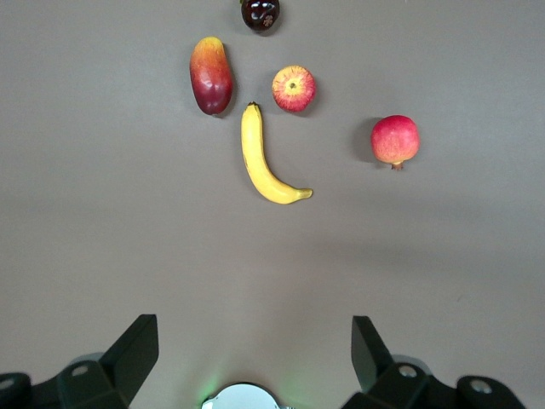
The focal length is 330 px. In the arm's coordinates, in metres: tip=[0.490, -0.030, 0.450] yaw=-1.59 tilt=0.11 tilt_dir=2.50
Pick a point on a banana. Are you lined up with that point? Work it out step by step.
Banana: pixel (275, 191)
Where the gripper would land: (284, 201)
Offset right in the image ≈ -0.014 m
Offset up in the image ≈ 0.019 m
Image right, in the arm's axes = (cos(yaw), sin(yaw)) = (cos(-1.59), sin(-1.59)) = (-0.019, -1.000)
Image up, in the arm's axes = (-sin(yaw), cos(yaw)) = (1.000, -0.019)
Move = offset right × image right + offset up × image up = -0.014 × (-0.019, -1.000) + 0.019 × (1.000, -0.019) = (0.019, 0.014) m
New position = tip + move = (0.490, -0.030) + (0.019, 0.014) = (0.509, -0.016) m
Distance to move = √(0.019² + 0.014²) = 0.024 m
Lined up (within 0.02 m)? 0.024 ≥ 0.02, so no
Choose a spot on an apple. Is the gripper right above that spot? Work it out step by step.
Apple: pixel (294, 84)
Where the gripper would land: (284, 201)
Offset right in the image ≈ 0.020 m
Offset up in the image ≈ 0.188 m
Image right, in the arm's axes = (cos(yaw), sin(yaw)) = (cos(-1.59), sin(-1.59)) = (-0.019, -1.000)
Image up, in the arm's axes = (-sin(yaw), cos(yaw)) = (1.000, -0.019)
Move = offset right × image right + offset up × image up = 0.020 × (-0.019, -1.000) + 0.188 × (1.000, -0.019) = (0.188, -0.024) m
New position = tip + move = (0.490, -0.030) + (0.188, -0.024) = (0.678, -0.054) m
Distance to move = √(0.188² + (-0.024)²) = 0.190 m
Lined up (within 0.02 m)? 0.190 ≥ 0.02, so no
